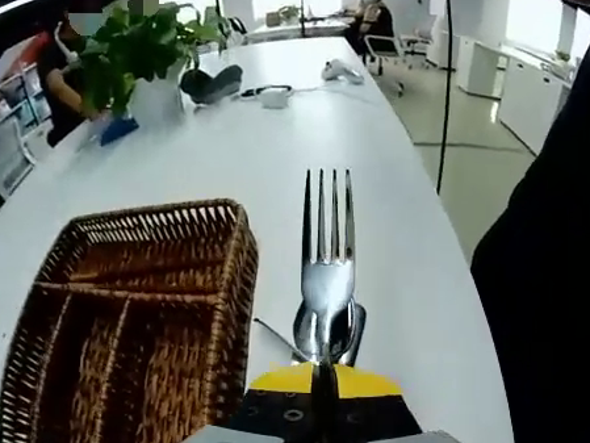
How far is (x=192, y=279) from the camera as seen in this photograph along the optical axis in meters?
0.24

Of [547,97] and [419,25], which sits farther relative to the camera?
[419,25]

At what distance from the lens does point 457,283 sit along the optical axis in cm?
21.0

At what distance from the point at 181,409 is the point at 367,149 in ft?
1.24

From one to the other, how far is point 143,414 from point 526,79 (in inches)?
111.68

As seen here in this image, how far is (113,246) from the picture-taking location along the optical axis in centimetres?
29.0

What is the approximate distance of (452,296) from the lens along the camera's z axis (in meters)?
0.20

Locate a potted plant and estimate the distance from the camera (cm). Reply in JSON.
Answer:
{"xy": [147, 46], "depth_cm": 44.0}

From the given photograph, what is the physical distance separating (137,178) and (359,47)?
2.74 metres

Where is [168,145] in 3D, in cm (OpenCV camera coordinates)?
(-24.6, -14.6, 48.4)

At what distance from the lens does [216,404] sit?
128 mm

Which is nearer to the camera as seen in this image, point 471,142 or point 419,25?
point 471,142

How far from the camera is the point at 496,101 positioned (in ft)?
8.06

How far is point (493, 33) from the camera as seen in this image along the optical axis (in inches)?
109.47

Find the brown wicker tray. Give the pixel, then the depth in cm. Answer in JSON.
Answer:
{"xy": [128, 335], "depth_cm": 17.4}

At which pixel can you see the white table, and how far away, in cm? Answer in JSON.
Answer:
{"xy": [284, 138], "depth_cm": 43.0}

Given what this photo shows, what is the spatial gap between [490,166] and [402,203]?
1798 millimetres

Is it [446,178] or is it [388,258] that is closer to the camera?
[388,258]

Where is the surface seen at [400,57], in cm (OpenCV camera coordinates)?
(96.6, -160.5, 220.7)

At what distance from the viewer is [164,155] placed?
453mm

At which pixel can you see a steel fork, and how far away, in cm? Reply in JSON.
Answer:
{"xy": [327, 281], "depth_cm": 13.9}
